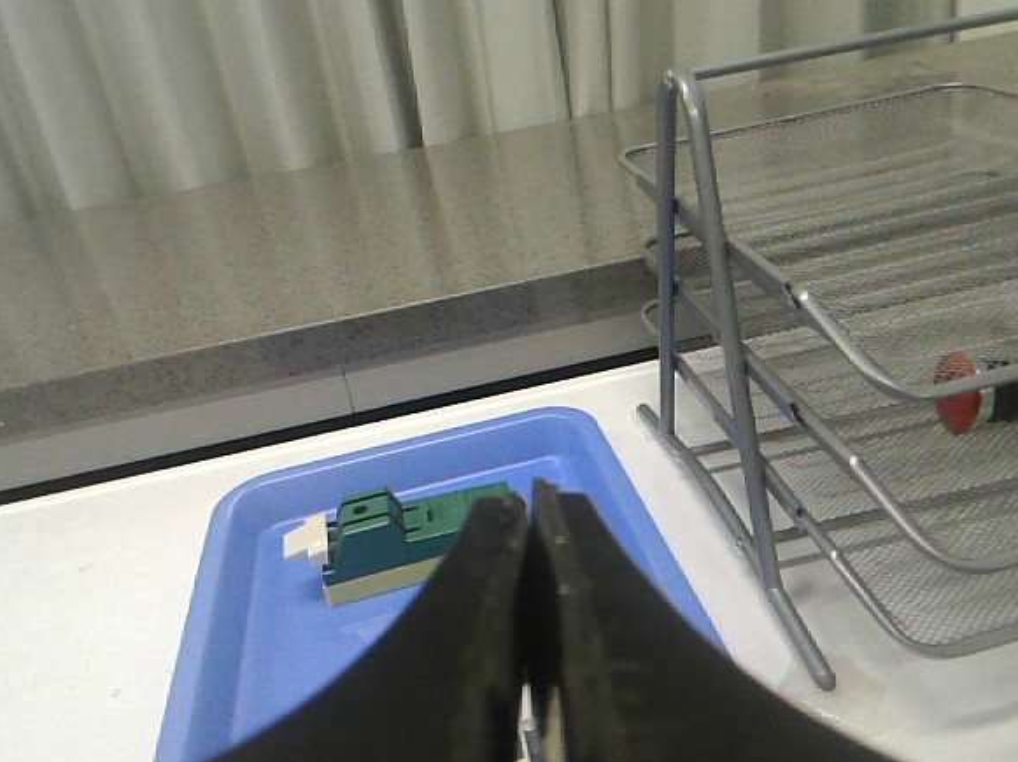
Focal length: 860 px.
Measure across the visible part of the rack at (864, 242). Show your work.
Actual span ≈ 28.0 cm
Opposite edges: (851, 40), (897, 637)
Span in pixels = √((897 - 851)² + (637 - 40)²) = 599 px
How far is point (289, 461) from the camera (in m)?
0.67
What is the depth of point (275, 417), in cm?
70.1
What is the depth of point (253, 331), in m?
0.67
